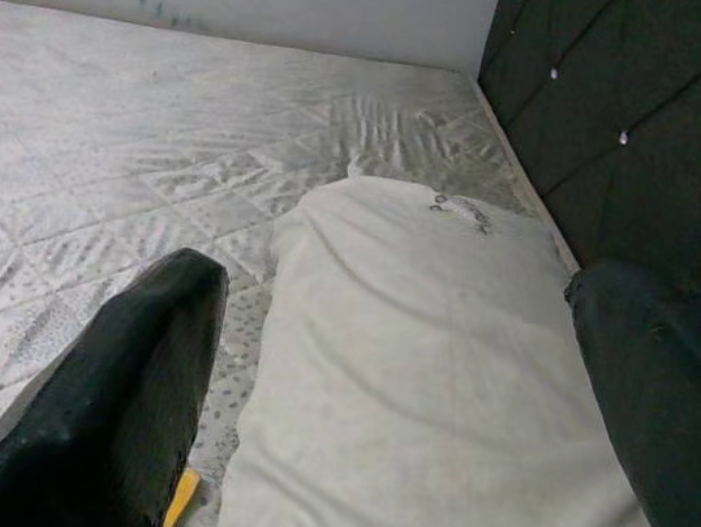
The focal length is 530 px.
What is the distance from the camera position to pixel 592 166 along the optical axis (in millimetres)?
773

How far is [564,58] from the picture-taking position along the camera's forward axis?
886 mm

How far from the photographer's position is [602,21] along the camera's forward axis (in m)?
0.775

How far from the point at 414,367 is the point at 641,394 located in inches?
11.95

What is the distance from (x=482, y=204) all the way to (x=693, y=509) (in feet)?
1.848

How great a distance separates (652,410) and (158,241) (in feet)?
2.255

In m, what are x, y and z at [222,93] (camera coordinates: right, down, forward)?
(-0.263, -0.348, 1.071)

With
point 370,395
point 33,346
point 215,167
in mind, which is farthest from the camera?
point 215,167

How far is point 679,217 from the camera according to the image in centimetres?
59.2

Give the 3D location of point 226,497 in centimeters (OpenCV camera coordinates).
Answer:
(-8.4, 15.9, 35.9)

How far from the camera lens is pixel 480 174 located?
3.191ft

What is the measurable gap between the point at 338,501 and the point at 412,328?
141mm

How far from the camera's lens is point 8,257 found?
2.072 ft

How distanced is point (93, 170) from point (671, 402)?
2.818ft

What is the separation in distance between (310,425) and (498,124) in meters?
0.954

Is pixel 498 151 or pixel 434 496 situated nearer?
pixel 434 496

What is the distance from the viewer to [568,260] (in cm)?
78.9

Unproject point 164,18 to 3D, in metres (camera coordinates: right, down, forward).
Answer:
(-0.469, -0.618, 1.318)

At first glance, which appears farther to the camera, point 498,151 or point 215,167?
point 498,151

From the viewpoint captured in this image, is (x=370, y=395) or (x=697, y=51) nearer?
(x=370, y=395)

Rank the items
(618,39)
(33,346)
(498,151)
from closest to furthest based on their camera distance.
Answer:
(33,346), (618,39), (498,151)

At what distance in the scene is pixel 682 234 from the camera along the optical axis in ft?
1.927

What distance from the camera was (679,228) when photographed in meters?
0.590
